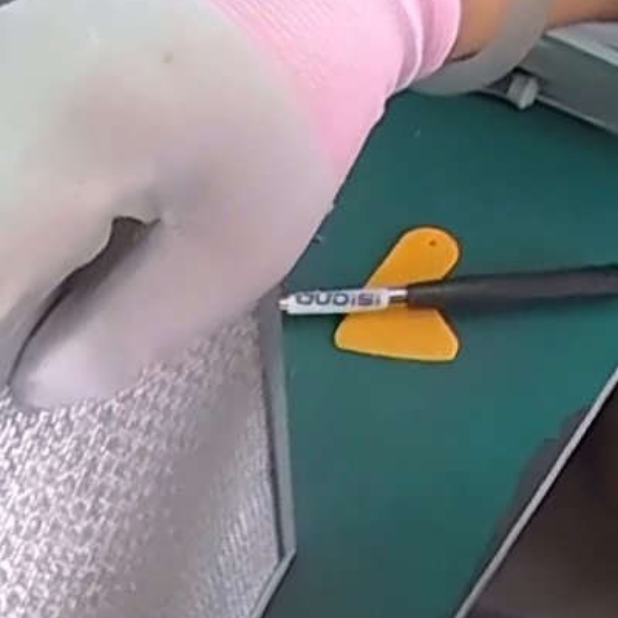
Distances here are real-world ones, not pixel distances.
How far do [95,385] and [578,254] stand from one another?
2.150ft

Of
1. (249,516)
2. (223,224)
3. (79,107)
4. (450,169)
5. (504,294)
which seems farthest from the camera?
(450,169)

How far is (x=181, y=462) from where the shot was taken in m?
0.366

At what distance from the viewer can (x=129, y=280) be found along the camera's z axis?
0.762ft

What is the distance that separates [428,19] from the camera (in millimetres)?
247

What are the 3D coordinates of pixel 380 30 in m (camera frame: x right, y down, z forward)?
(0.016, -0.062, 0.238)

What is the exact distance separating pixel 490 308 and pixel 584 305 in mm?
56

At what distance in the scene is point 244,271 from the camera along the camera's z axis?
0.770 feet

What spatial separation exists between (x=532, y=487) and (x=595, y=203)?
0.287m

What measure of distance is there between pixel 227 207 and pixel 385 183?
25.10 inches

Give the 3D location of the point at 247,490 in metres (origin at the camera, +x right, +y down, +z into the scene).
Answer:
(-0.026, 0.077, 0.453)

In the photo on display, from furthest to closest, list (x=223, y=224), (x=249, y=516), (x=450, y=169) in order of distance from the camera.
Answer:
(x=450, y=169) > (x=249, y=516) > (x=223, y=224)

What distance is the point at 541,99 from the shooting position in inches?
28.74

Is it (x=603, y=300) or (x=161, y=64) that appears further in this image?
(x=603, y=300)

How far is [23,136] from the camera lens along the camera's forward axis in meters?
0.198

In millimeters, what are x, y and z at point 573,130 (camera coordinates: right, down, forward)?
(183, -124, 749)

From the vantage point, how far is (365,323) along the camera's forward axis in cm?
64.4

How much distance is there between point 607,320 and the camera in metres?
0.650

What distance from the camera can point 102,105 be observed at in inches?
7.79

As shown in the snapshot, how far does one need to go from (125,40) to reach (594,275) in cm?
48.8

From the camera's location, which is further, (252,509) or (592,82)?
(592,82)

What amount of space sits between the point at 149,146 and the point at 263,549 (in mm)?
342

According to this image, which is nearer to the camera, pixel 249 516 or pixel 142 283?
pixel 142 283
